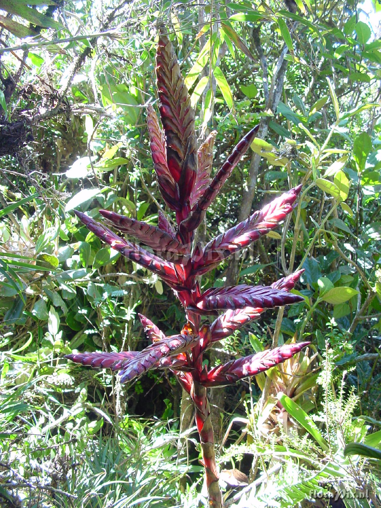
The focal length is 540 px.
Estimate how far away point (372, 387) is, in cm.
135.8
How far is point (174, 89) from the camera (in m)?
0.654
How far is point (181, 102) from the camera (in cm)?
65.9
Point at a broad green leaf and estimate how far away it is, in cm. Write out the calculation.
Pixel: (302, 419)
Opposite edges: (279, 392), (328, 448)
Apparent span = sqrt((328 - 279)^2 + (448 - 392)^2) = 74 px
Physical span: about 14.0 cm
Depth = focal length * physical span / apparent span = 540 * 14.0 / 74 = 102.2 cm
